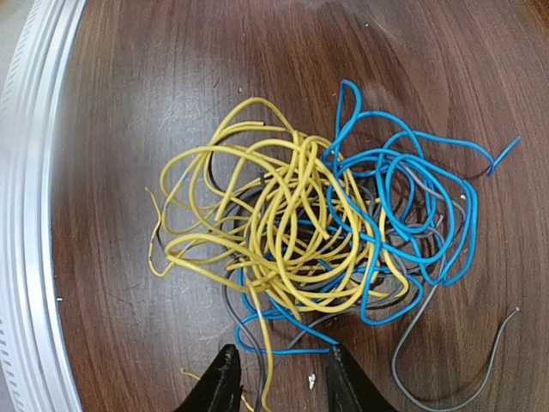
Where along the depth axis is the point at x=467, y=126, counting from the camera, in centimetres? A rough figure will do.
The depth is 14 cm.

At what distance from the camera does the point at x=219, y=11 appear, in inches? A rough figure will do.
It's 7 in away.

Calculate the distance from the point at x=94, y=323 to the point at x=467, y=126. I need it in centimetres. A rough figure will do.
Around 26 cm.

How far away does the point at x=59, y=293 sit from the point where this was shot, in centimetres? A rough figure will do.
17 cm from the camera.

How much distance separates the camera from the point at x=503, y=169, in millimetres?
It's roughly 129 mm from the lens.

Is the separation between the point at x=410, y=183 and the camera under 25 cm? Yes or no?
yes

